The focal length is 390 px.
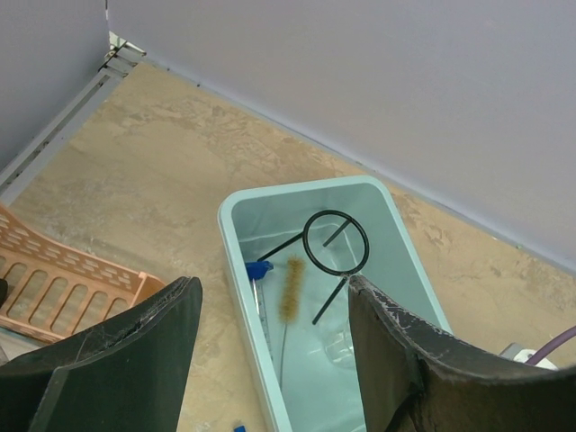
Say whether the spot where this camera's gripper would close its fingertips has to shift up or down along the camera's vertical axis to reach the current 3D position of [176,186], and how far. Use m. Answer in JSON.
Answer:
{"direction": "up", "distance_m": 0.068}

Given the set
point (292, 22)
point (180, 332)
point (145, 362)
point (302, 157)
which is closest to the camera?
point (145, 362)

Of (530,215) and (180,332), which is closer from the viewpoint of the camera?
(180,332)

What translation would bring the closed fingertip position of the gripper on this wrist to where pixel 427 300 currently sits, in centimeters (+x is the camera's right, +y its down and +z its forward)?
(16.0, 6.7, 27.9)

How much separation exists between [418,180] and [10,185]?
62.0 cm

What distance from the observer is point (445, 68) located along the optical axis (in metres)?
0.508

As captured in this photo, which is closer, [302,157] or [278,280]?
[278,280]

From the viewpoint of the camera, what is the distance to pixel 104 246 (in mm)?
487

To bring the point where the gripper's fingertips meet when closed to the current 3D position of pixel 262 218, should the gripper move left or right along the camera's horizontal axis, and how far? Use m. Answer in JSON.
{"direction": "left", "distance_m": 0.025}

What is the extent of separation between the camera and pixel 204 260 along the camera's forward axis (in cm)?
51.8

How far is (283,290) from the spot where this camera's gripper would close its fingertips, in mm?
388

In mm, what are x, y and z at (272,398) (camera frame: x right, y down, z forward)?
(-14, 157, 330)

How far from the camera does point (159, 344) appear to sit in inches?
3.95

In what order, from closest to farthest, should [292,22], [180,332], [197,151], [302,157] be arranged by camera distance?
[180,332] → [292,22] → [197,151] → [302,157]

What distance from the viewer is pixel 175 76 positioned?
648 millimetres

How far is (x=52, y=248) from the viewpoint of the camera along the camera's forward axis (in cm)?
40.6

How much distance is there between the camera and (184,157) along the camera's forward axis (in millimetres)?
582

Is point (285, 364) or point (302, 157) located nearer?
point (285, 364)

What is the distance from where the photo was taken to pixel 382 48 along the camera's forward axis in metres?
0.515

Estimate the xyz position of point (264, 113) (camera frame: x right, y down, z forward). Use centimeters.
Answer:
(-4.1, -17.5, 66.6)

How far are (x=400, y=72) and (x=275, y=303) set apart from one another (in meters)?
0.361

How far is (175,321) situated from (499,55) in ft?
1.699

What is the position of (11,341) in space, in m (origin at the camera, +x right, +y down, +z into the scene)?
(-0.267, 0.121, 0.371)

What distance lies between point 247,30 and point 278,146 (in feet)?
0.593

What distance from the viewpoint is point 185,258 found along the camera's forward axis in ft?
1.677

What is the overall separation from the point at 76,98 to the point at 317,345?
515mm

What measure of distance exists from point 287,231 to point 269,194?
4.56 inches
